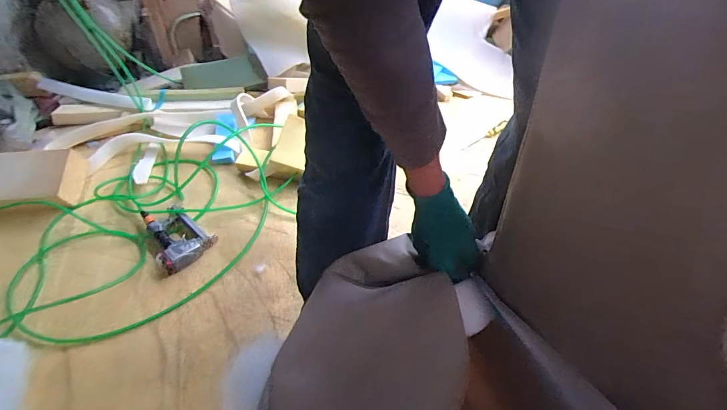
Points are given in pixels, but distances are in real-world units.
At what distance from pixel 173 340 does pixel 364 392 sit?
1.869 ft

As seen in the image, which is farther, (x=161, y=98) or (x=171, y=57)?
(x=171, y=57)

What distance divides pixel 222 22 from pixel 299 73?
47.4 cm

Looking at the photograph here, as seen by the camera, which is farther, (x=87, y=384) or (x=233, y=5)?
(x=233, y=5)

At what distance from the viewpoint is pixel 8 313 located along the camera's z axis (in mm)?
751

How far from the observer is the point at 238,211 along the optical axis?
3.408 ft

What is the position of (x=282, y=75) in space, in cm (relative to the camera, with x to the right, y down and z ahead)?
(-33.2, -53.1, 152.2)

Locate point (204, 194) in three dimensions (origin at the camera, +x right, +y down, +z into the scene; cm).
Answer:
(-48.8, -3.2, 114.0)

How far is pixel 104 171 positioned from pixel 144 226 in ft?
1.146

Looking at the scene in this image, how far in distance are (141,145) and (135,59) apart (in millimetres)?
368

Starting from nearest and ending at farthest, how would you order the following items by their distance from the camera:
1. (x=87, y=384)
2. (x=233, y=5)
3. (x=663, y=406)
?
(x=663, y=406) < (x=87, y=384) < (x=233, y=5)

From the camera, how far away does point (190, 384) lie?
718mm

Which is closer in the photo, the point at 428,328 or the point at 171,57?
the point at 428,328

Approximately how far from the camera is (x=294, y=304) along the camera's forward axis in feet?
2.802

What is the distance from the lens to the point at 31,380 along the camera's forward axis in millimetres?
676

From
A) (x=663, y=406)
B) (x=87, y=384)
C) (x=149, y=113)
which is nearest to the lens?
(x=663, y=406)

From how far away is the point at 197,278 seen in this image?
90.0 centimetres

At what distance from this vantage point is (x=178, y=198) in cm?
100.8

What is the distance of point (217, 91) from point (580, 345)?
163.7cm

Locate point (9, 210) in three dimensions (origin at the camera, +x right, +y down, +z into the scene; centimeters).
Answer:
(-100.2, 1.6, 105.3)

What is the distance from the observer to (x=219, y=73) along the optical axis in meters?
1.661

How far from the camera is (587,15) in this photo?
0.350 meters

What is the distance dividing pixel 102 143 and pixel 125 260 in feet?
1.615
